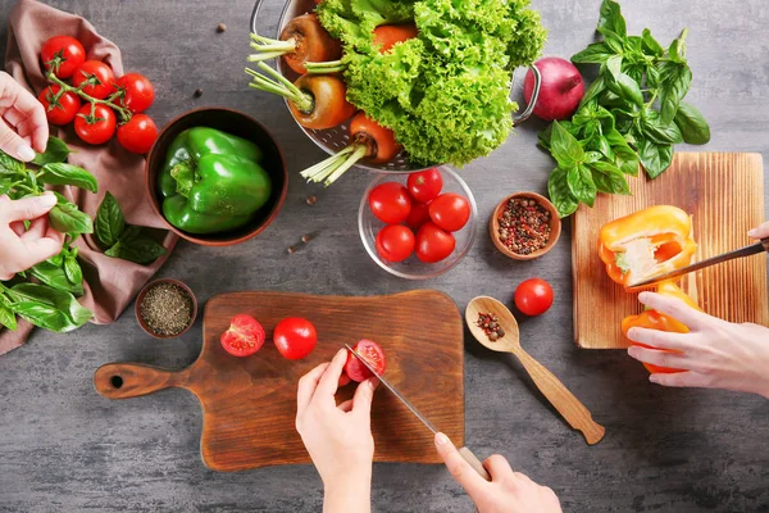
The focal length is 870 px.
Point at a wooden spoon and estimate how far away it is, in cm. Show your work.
Location: (532, 366)
Opposite edges: (472, 300), (600, 439)
Span in the image = √((600 - 472)² + (439 - 300)²) = 189 px
Actual span ≈ 20.4 cm
Distance = focal length × actual span / span in the image = 870 × 20.4 / 189 = 93.9 cm
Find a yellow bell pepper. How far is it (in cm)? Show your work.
Location: (646, 244)
Opposite edges: (601, 259), (691, 227)
Span in the image = √((691 - 601)² + (259 - 227)²) = 96 px
Actual span ≈ 9.9 cm
Distance = focal length × actual span / span in the image = 870 × 9.9 / 96 = 89.7 cm
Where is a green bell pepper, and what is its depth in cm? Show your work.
Location: (212, 181)
Opposite edges: (158, 185), (268, 177)
Span in the image = √((268 - 158)² + (185 - 177)²) = 110 px
Actual span ≈ 10.8 cm
Distance = focal length × actual span / span in the image = 870 × 10.8 / 110 = 85.4 cm
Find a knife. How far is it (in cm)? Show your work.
Location: (422, 417)
Opposite edges: (345, 345), (490, 479)
Span in the image = √((490 - 345)² + (479 - 345)²) = 197 px
Actual span ≈ 19.8 cm
Distance = focal length × actual span / span in the image = 870 × 19.8 / 197 = 87.4 cm
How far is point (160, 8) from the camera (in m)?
0.94
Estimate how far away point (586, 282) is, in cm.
94.5
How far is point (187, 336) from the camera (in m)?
0.95
